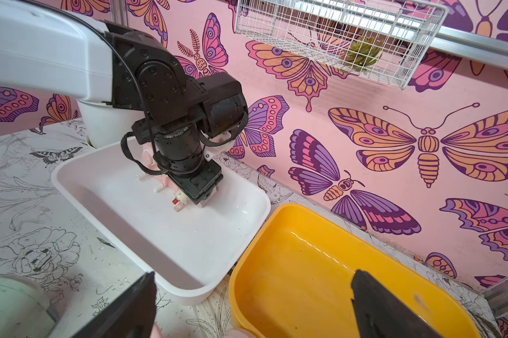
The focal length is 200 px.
[request] how far sideways is the yellow tray located at (299, 274) from the tool tip
In m, please.
[reply] 0.083 to the right
[request] Is the white tray located at (171, 242) beyond where the jaws end up after a 0.12 m advance along their pointing direction?
[reply] yes
[request] Side of the white tray located at (171, 242) with respect to the end effector: left or right?
[reply] left
